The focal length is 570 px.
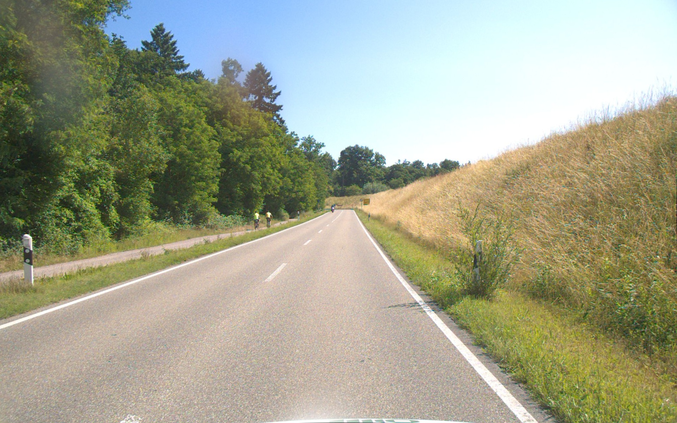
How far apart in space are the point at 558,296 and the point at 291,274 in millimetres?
6282

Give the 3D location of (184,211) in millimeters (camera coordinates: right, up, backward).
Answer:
(-12036, -257, -42940)

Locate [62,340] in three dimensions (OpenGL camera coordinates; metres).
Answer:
(-3.25, -1.46, -6.57)

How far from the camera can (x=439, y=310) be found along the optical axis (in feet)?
28.8

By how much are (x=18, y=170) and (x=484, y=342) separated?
60.0 feet

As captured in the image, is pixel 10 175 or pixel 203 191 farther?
pixel 203 191

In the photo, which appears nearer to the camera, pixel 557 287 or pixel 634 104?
pixel 557 287

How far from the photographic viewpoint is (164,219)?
4169 cm

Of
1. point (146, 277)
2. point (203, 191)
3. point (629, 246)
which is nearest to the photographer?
point (629, 246)

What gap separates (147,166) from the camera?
94.5ft

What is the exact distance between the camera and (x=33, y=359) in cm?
570

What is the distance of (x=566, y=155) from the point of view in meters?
19.5

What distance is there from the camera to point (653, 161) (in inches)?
481

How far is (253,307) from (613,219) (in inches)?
279

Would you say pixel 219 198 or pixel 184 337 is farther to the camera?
pixel 219 198

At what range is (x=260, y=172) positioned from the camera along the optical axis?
5364 centimetres

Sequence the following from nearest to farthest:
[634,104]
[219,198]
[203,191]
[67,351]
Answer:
[67,351], [634,104], [203,191], [219,198]

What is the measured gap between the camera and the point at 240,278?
12495 mm

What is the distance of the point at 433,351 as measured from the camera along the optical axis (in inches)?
247

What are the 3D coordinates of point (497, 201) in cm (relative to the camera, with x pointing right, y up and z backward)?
(517, 21, -1917)

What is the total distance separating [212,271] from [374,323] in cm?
719

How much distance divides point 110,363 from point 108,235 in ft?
72.9

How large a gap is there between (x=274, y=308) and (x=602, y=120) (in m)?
17.7
